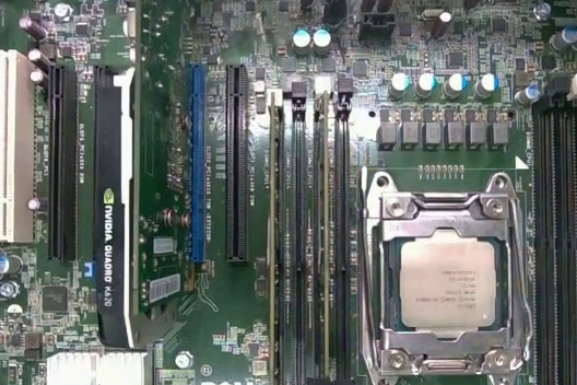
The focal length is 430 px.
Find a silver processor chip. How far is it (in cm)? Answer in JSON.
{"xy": [447, 280], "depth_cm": 19.5}
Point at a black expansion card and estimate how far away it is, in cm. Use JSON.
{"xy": [116, 193], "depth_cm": 13.4}
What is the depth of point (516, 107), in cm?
20.5
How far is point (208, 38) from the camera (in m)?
0.206
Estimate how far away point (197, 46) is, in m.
0.205
